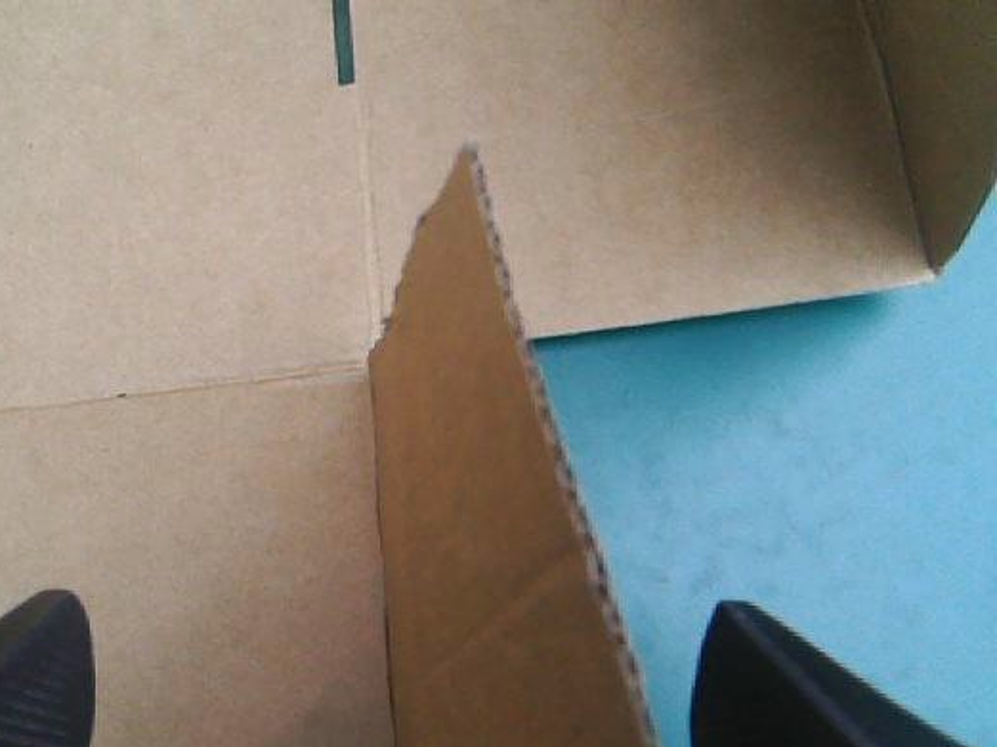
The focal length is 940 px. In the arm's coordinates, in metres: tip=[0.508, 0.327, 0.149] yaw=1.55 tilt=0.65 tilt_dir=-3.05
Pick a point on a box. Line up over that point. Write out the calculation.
Box: pixel (94, 243)
Where the gripper would land: (404, 667)
Error right in the picture ~ -0.065 m
Error up in the picture ~ 0.083 m
Picture right, in the arm's axes = (cos(yaw), sin(yaw)) = (cos(1.55), sin(1.55)) = (0.021, 1.000)
Picture up, in the arm's axes = (-sin(yaw), cos(yaw)) = (-1.000, 0.021)
Move = error right * picture right + error up * picture up = -0.065 * (0.021, 1.000) + 0.083 * (-1.000, 0.021) = (-0.084, -0.063) m
New position = tip + move = (0.508, 0.327) + (-0.084, -0.063) = (0.424, 0.264) m
Distance to move = sqrt((-0.084)**2 + (-0.063)**2) = 0.105 m
Already lined up (within 0.02 m)? 0.105 >= 0.02, so no
